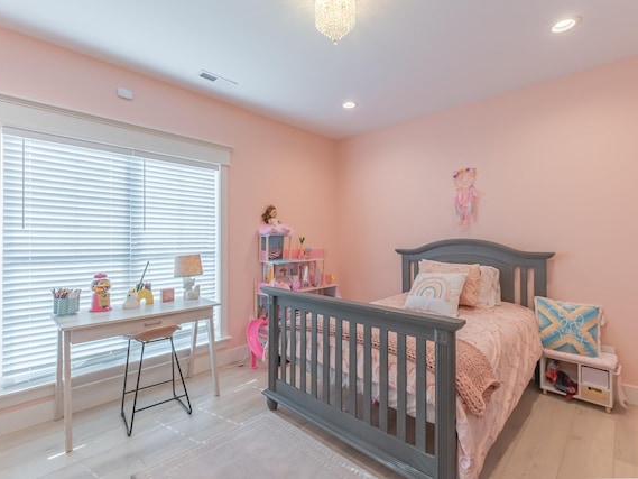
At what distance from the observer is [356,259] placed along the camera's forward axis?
4207 millimetres

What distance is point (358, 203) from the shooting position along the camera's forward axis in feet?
13.7

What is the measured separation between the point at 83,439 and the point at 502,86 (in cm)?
421

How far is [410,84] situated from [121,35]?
224 centimetres

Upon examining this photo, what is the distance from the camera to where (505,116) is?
296cm

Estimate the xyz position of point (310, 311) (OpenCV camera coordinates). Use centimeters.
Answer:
(-6, 49, 213)

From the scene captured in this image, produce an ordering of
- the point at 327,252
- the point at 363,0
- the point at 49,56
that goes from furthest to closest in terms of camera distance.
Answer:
the point at 327,252 → the point at 49,56 → the point at 363,0

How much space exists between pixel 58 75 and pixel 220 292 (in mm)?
2109

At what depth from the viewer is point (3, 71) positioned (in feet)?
6.86

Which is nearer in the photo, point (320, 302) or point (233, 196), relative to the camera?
point (320, 302)

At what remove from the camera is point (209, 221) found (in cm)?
315

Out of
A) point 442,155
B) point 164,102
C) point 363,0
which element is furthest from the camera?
point 442,155

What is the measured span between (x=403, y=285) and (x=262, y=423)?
2.09 meters

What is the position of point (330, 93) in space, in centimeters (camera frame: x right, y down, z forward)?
(11, -137, 295)

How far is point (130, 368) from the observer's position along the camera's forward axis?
8.58 ft

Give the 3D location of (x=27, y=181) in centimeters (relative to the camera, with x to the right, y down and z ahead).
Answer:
(-201, -40, 220)

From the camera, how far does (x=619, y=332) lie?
2.43 metres

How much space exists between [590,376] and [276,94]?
11.5 feet

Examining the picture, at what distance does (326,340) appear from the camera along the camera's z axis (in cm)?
201

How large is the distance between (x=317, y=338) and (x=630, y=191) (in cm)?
261

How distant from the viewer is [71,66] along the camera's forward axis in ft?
7.65

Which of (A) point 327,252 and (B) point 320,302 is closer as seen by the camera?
(B) point 320,302
